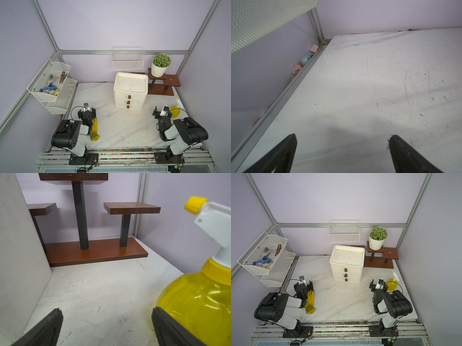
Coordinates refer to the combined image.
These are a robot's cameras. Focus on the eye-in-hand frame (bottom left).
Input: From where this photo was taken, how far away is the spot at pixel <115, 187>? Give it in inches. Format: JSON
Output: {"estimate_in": 16.1}
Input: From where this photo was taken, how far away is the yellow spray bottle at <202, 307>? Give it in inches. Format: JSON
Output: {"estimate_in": 4.7}
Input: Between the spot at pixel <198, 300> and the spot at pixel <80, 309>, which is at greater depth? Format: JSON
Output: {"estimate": "spot at pixel <80, 309>"}
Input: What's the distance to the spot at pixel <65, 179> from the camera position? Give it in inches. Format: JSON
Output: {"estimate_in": 8.0}
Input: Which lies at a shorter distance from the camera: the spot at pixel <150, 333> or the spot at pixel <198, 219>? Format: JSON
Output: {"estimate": "spot at pixel <198, 219>"}
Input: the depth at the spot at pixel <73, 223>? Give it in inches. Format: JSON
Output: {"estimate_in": 16.2}
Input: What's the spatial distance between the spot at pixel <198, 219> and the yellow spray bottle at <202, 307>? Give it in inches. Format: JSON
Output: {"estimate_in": 3.6}
